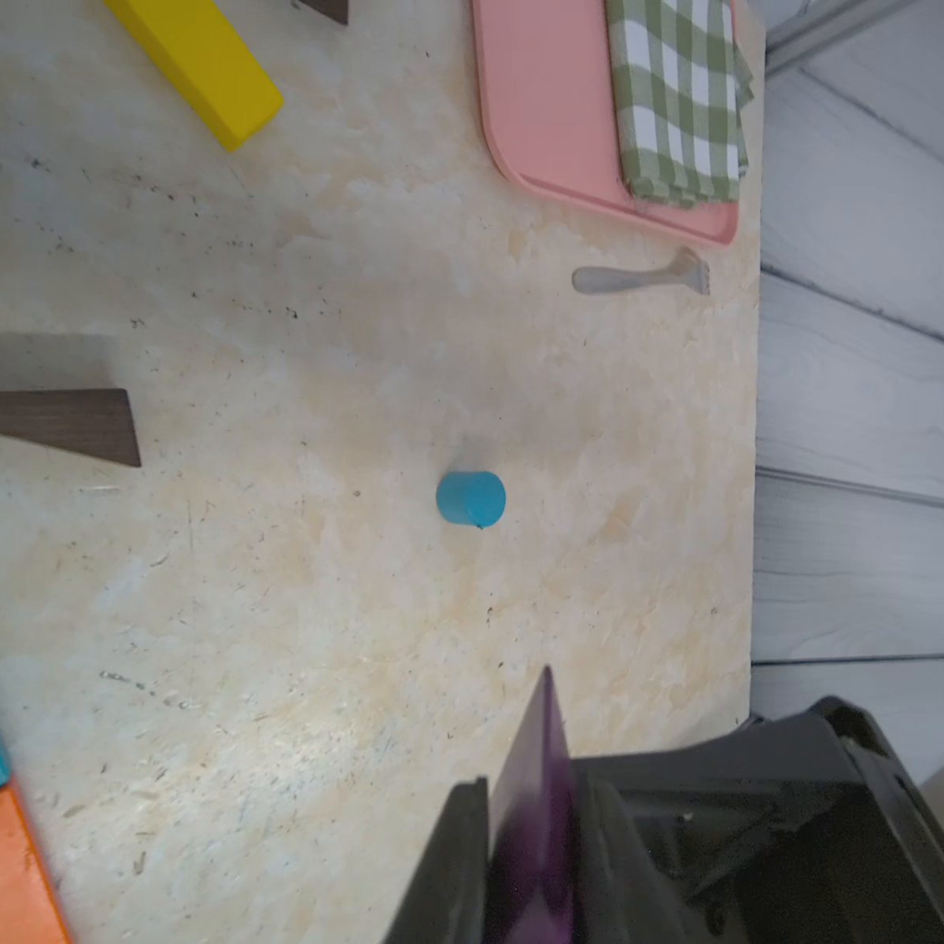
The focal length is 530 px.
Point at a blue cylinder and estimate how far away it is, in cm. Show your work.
Location: (469, 496)
Edges: (436, 499), (505, 499)
Size in the image = 505 - 436 = 69 px
Actual size: about 3.9 cm
Distance from the camera = focal length * actual size / size in the image = 530 * 3.9 / 69 = 30.0 cm
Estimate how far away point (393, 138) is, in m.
0.276
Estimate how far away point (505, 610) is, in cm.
35.4
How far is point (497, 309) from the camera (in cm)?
33.2
